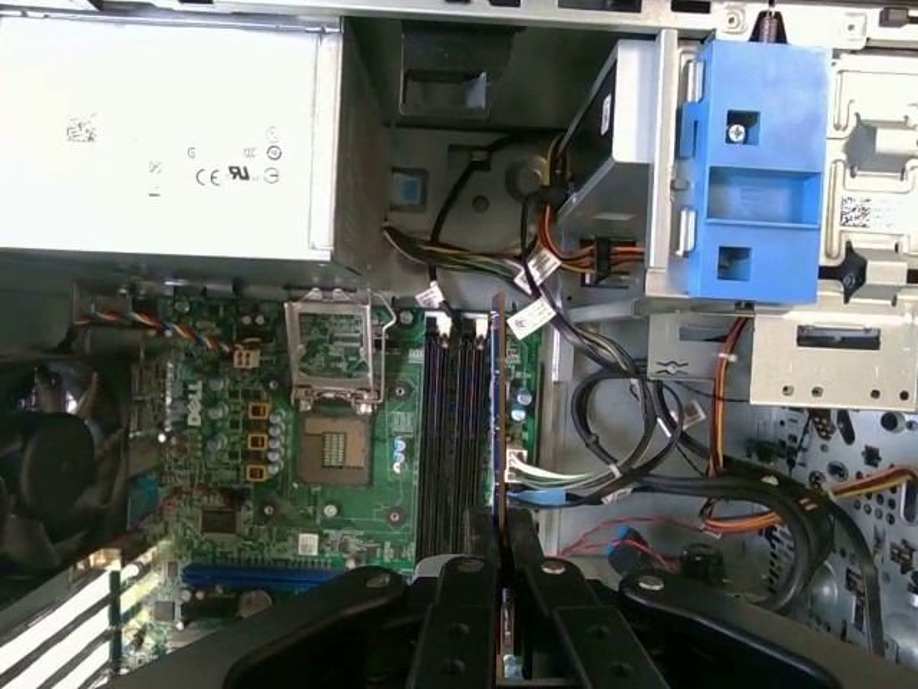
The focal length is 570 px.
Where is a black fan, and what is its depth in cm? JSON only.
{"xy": [62, 465], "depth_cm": 23.9}
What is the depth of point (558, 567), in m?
0.12
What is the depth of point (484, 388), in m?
0.33
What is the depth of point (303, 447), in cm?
33.2
